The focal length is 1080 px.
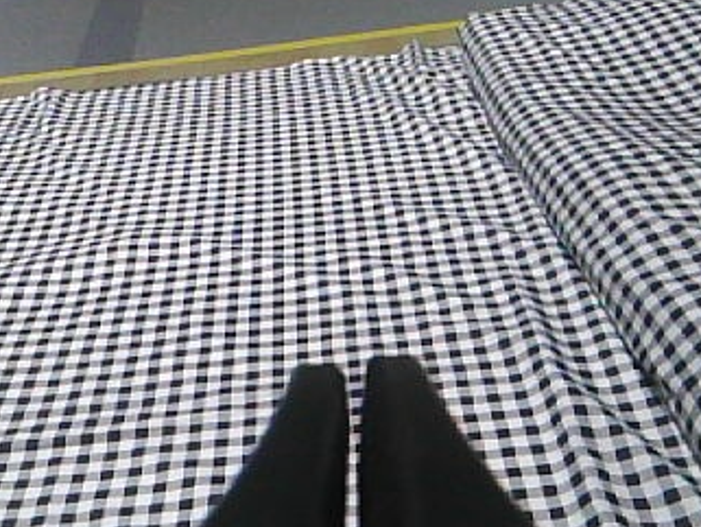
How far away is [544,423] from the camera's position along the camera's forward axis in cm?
79.8

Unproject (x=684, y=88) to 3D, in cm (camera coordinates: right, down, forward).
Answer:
(34.8, -18.2, 111.9)

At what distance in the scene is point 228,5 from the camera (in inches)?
135.51

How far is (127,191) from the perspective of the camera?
121.0 centimetres

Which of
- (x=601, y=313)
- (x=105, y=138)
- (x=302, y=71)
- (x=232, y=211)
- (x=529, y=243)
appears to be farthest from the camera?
(x=302, y=71)

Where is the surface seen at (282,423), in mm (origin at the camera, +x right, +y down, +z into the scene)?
(-6, 14, 101)

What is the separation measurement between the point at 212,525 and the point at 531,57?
1220mm

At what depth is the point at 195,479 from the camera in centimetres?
79.7

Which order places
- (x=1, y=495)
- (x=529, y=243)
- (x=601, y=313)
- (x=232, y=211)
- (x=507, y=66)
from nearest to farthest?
1. (x=1, y=495)
2. (x=601, y=313)
3. (x=529, y=243)
4. (x=232, y=211)
5. (x=507, y=66)

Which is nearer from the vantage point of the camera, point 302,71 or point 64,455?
point 64,455

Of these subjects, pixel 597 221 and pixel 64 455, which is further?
pixel 597 221

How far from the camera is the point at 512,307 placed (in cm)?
93.1

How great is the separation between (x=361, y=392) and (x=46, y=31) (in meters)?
3.53

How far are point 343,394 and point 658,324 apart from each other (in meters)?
0.73

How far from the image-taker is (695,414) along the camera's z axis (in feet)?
2.42

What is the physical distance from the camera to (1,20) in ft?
11.74

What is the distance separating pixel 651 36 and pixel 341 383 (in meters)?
1.21

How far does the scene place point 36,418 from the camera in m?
0.88

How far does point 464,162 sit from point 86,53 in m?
2.27

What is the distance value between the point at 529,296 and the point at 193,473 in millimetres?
325

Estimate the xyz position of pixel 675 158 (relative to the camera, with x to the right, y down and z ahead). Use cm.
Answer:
(29.6, -9.6, 98.5)

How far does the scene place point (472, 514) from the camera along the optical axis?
0.09 meters
